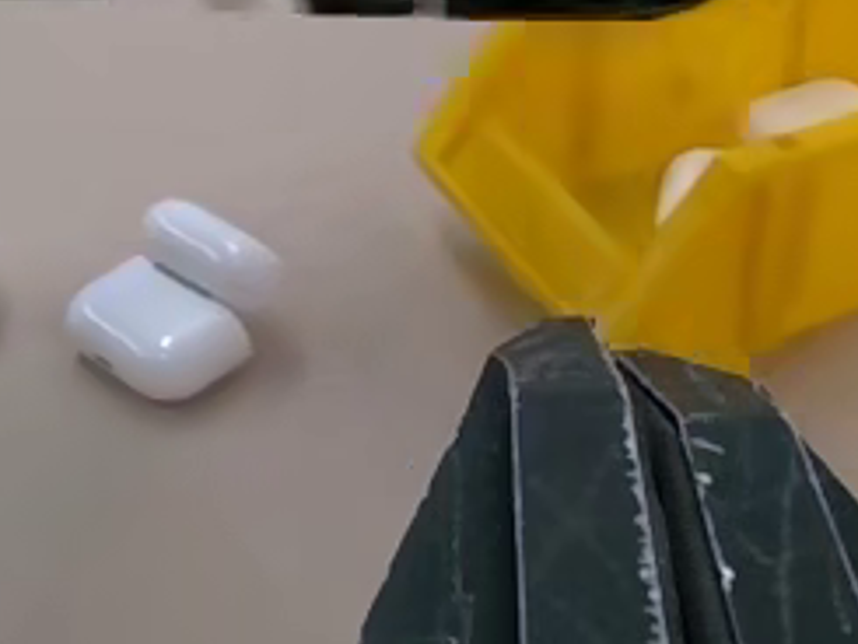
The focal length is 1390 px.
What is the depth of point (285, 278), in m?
0.427
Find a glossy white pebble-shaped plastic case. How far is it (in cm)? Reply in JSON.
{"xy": [141, 320], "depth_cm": 37.5}
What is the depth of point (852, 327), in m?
0.405
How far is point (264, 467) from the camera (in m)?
0.364
